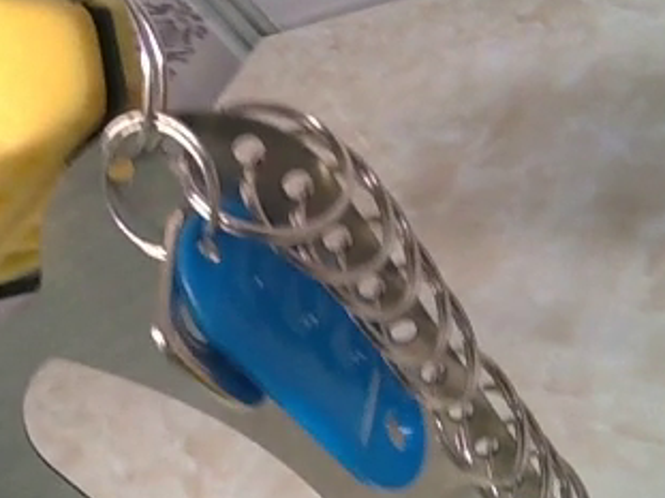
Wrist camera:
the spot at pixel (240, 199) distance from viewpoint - 4.0 inches
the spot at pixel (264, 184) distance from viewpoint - 4.0 inches
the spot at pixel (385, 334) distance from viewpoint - 4.5 inches
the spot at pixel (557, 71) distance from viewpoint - 19.8 inches
